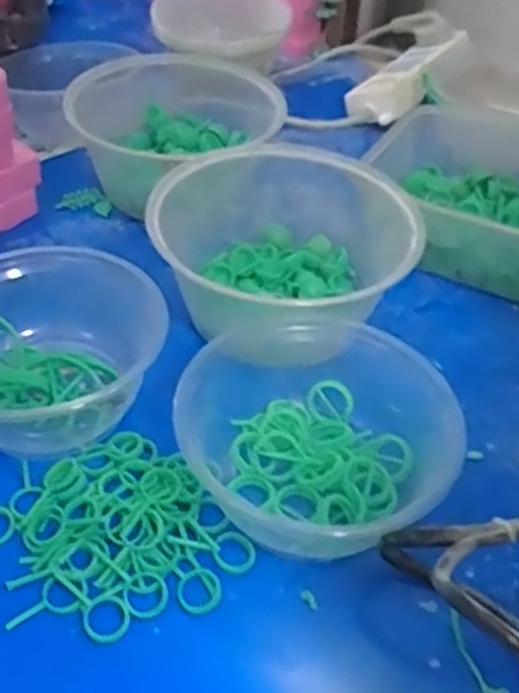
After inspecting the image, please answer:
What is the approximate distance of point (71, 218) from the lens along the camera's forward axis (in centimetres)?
57.9

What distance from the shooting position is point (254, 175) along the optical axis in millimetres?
533

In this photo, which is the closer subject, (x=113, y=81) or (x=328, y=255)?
(x=328, y=255)

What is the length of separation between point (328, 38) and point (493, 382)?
509 millimetres

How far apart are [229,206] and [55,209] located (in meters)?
0.15

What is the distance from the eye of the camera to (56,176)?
2.036ft

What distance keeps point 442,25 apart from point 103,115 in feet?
1.19

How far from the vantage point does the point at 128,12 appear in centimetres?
90.6

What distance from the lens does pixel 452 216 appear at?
1.664 ft

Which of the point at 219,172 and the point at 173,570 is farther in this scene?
the point at 219,172

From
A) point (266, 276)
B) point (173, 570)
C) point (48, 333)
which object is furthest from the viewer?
point (266, 276)

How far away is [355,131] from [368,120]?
16 mm

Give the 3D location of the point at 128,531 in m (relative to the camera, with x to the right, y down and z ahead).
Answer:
(-0.064, 0.088, 0.375)

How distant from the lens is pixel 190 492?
393 millimetres

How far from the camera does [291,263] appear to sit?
51.3cm

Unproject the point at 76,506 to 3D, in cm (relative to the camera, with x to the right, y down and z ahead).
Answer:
(-9.2, 7.9, 38.4)

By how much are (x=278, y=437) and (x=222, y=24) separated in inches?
20.24

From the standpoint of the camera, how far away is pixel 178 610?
0.36 metres

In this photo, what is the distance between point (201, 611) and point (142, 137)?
406 millimetres

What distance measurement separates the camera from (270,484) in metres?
0.40

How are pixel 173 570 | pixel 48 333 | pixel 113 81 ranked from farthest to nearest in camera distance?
pixel 113 81 → pixel 48 333 → pixel 173 570

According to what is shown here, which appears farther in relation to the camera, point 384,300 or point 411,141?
point 411,141

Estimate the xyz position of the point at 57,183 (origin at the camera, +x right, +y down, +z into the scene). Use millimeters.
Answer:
(-166, -135, 611)
